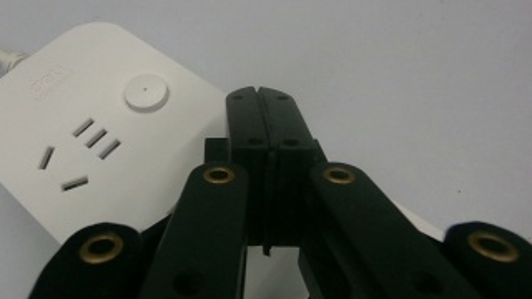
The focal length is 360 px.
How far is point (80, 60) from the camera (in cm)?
13.0
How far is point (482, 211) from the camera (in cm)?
13.0
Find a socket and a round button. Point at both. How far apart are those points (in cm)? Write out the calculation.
Socket: pixel (90, 125), depth ≈ 11.6 cm
Round button: pixel (147, 92), depth ≈ 12.0 cm
Gap across the image ≈ 2.1 cm
Depth gap = 12.0 − 11.6 = 0.4 cm
Distance = √(gap across the image² + depth gap²) = √(2.1² + 0.4²) = 2.1 cm
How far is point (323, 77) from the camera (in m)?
0.16
